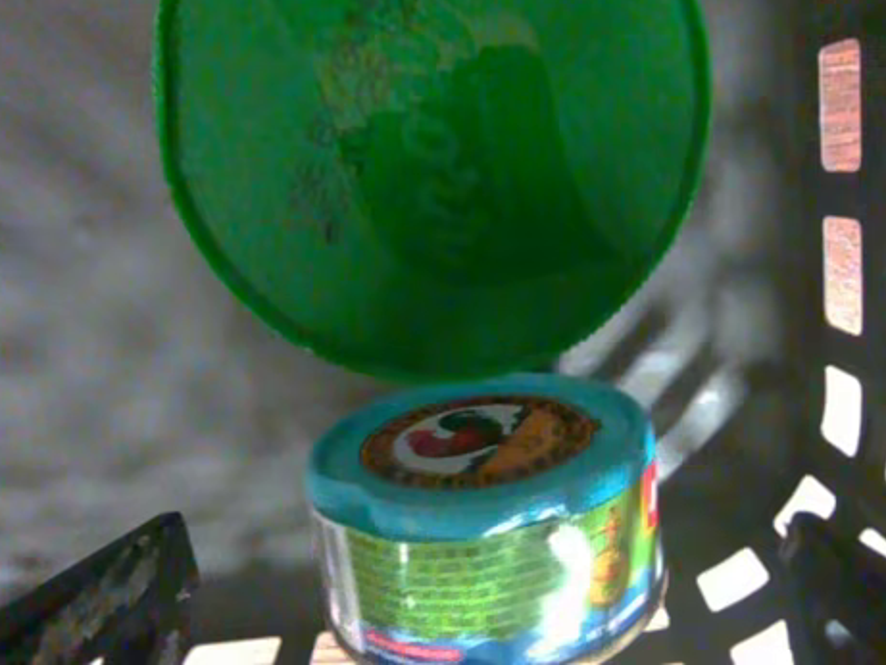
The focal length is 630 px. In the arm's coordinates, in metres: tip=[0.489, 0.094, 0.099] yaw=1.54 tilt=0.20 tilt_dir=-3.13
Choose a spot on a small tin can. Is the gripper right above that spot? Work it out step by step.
Small tin can: at (441, 531)
Going straight down, the gripper lands at: (490, 545)
Error right in the picture ≈ -0.007 m
Error up in the picture ≈ 0.005 m
Picture right, in the arm's axes = (cos(yaw), sin(yaw)) = (cos(1.54), sin(1.54)) = (0.031, 1.000)
Picture up, in the arm's axes = (-sin(yaw), cos(yaw)) = (-1.000, 0.031)
Move = error right × picture right + error up × picture up = -0.007 × (0.031, 1.000) + 0.005 × (-1.000, 0.031) = (-0.005, -0.007) m
Goal = tip + move = (0.489, 0.094) + (-0.005, -0.007) = (0.484, 0.087) m
Length of the move = √((-0.005)² + (-0.007)²) = 0.009 m
Lined up (within 0.02 m)? 0.009 < 0.02, so yes
